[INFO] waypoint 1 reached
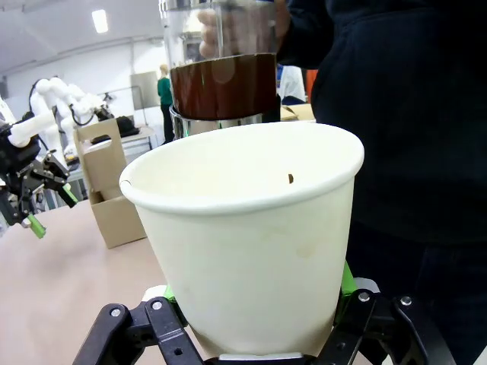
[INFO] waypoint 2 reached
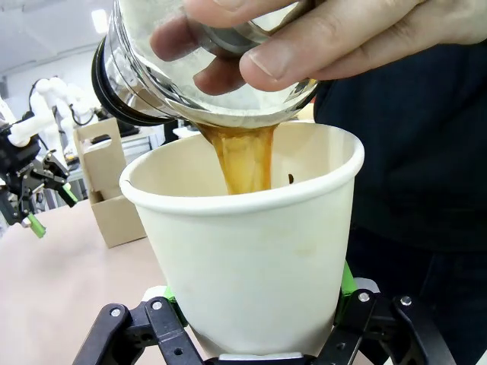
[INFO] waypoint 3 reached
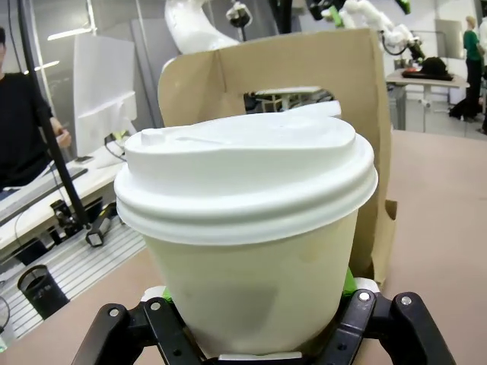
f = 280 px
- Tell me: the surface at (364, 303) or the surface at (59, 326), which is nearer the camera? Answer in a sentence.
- Comparing how far the surface at (364, 303) and the surface at (59, 326) are from the camera, the nearer is the surface at (364, 303).
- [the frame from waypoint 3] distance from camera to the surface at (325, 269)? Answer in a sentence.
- The camera sees the surface at (325, 269) at a depth of 0.08 meters.
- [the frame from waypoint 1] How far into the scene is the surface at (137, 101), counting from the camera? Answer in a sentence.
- The estimated depth of the surface at (137, 101) from the camera is 5.70 meters.
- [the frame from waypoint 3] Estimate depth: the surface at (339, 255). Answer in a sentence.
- The camera is separated from the surface at (339, 255) by 0.08 meters.
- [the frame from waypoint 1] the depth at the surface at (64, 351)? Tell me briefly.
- The depth of the surface at (64, 351) is 0.24 meters.
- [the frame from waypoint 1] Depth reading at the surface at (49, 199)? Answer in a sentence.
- The camera is separated from the surface at (49, 199) by 2.03 meters.
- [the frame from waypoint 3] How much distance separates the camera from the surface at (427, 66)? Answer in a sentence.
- The surface at (427, 66) has a depth from the camera of 1.45 meters.
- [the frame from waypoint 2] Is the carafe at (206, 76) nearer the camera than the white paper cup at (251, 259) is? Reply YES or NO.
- NO.
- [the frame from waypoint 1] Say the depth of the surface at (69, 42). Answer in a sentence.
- The surface at (69, 42) appears at a camera distance of 4.01 meters.
